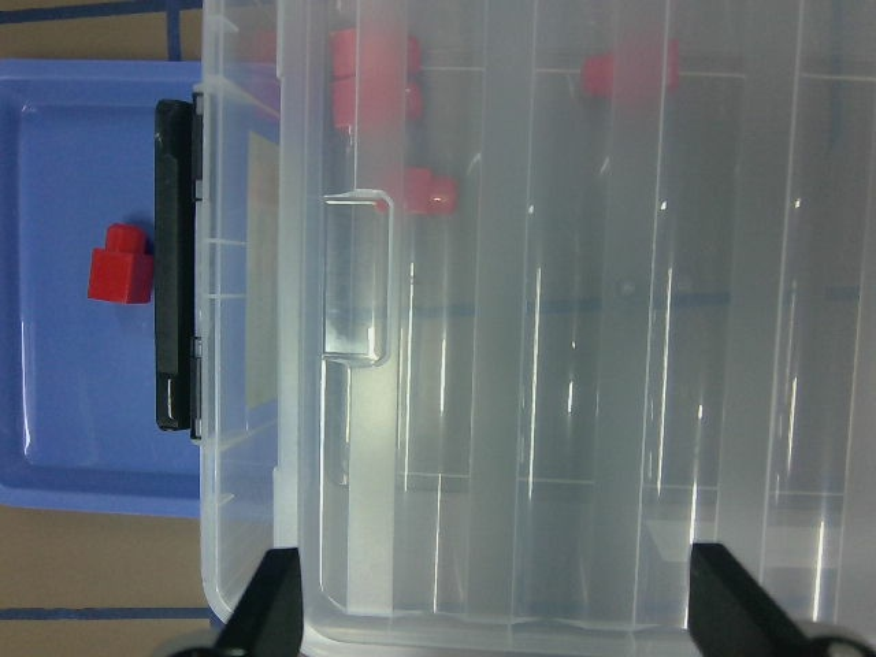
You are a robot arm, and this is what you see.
* **side shift to align with the blue tray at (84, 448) (cm):** left 29.2
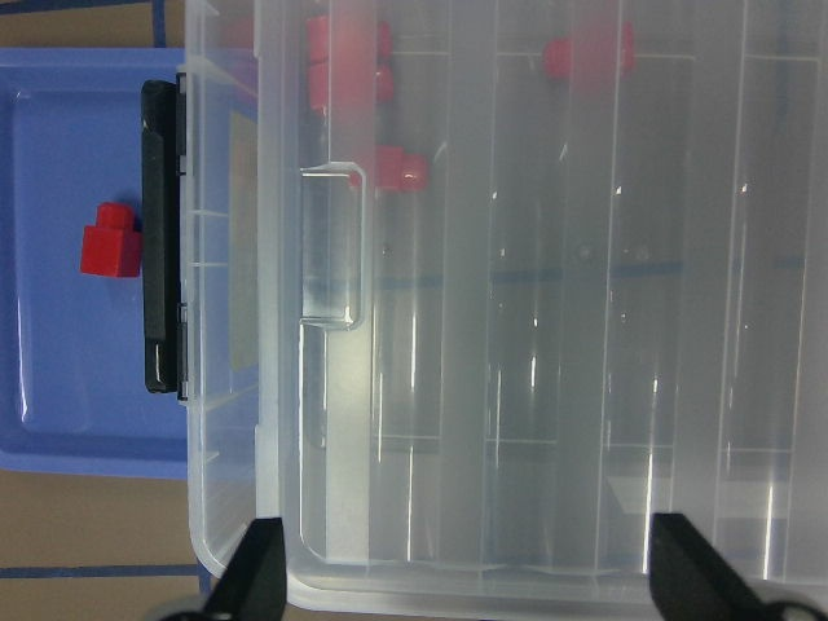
* **side shift to align with the red block at (110, 252) (cm):** left 24.4
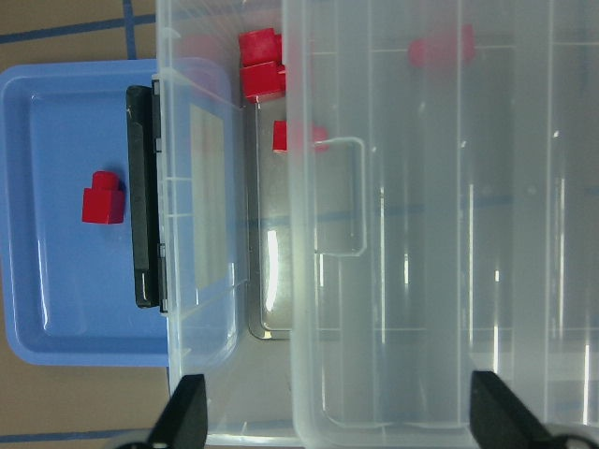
* **side shift to align with the black latch at (142, 98) (cm):** left 12.5
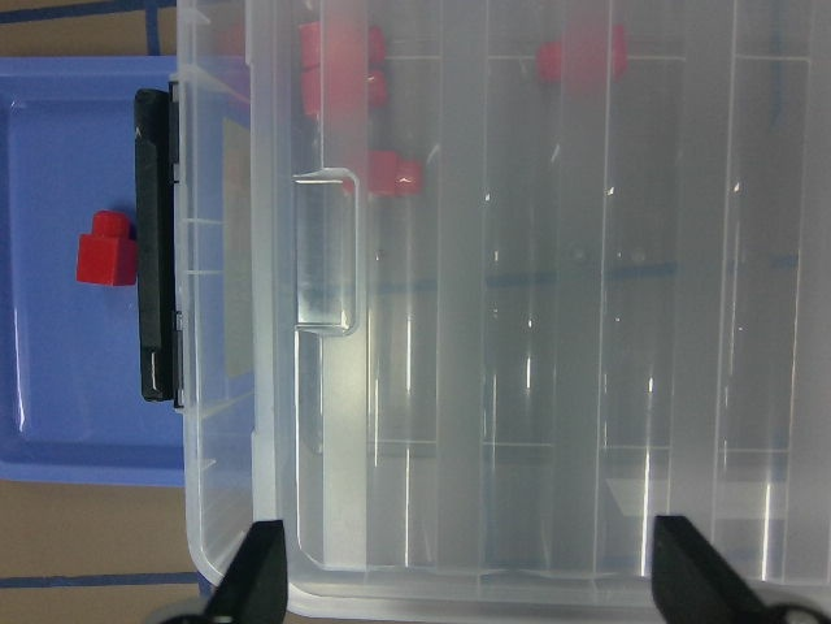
* **side shift to align with the black latch at (157, 111) (cm):** left 15.5
